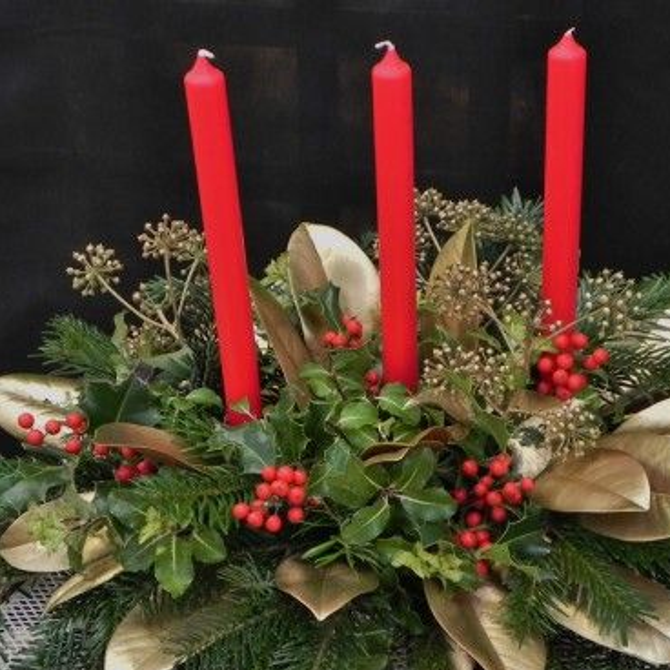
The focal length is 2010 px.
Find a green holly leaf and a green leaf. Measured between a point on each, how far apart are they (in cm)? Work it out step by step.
Green holly leaf: at (175, 565), depth: about 112.2 cm
Green leaf: at (343, 477), depth: about 114.0 cm
Difference across the image: about 10.4 cm
Depth difference = 114.0 - 112.2 = 1.8 cm
Total distance = sqrt(difference across the image^2 + depth difference^2) = sqrt(10.4^2 + 1.8^2) = 10.6 cm
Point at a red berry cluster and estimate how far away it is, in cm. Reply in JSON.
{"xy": [488, 501], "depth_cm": 116.5}
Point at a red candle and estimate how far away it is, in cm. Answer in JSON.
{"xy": [223, 232], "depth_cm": 114.2}
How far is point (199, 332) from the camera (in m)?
1.29
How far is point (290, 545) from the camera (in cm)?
119.3
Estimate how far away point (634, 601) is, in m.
1.13
